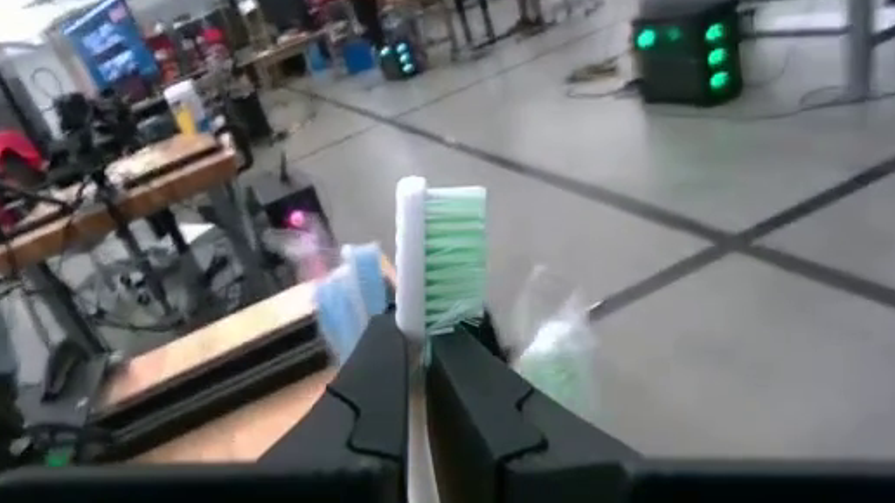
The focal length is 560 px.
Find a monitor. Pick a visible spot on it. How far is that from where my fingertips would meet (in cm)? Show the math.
Where the fingertips would meet: at (418, 342), depth ≈ 10.9 cm
Monitor: at (103, 33), depth ≈ 294.4 cm
Forward = object depth - fingertip depth = 294.4 - 10.9 = 283.5 cm
Right of the fingertips ≈ -138.7 cm
Down from the fingertips ≈ -113.9 cm
Straight-line distance = √(forward² + right² + down²) = √(283.5² + (-138.7)² + (-113.9)²) = 335.5 cm
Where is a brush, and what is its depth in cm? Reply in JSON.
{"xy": [439, 214], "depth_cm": 9.6}
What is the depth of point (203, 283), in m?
2.482
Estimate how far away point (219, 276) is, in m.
2.519
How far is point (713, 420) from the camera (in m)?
1.298
